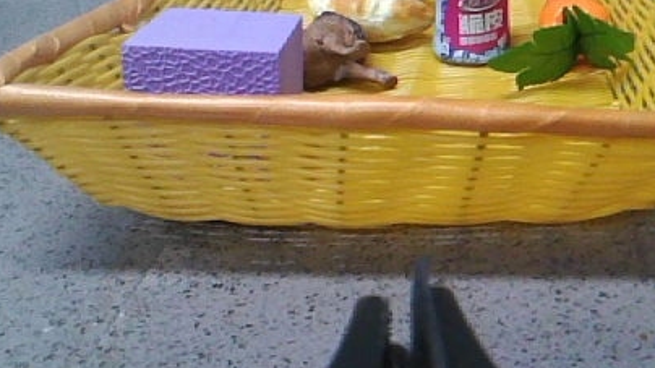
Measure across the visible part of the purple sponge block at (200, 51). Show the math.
True size ≈ 6.9 cm
Edges: (124, 51), (302, 51)
Size in pixels = 302 - 124 = 178 px
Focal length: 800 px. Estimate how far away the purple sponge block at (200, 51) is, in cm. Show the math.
Depth = focal length * true size / size in pixels = 800 * 6.9 / 178 = 31.0 cm
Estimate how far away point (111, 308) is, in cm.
27.7
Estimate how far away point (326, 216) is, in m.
0.289
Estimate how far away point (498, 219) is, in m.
0.294
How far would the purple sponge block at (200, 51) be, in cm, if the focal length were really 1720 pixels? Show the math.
Depth = focal length * true size / size in pixels = 1720 * 6.9 / 178 = 66.7 cm
